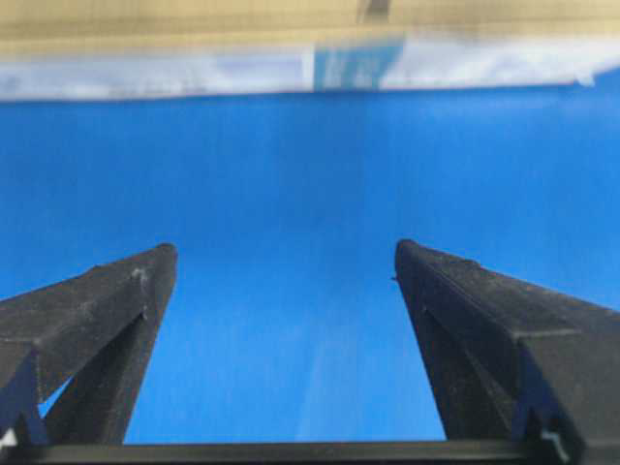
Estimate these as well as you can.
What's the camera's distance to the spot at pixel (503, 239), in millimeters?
190
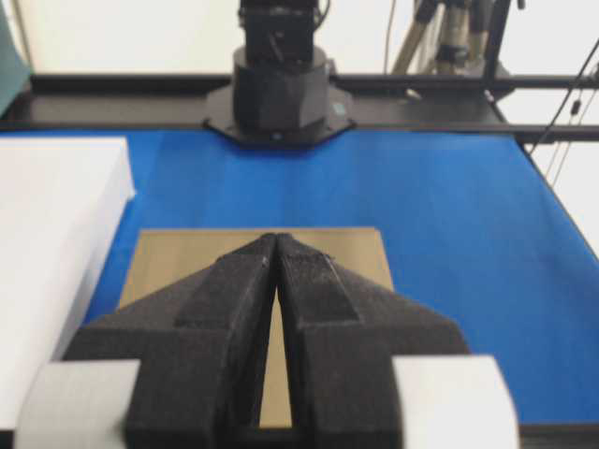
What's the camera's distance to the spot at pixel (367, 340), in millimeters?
89
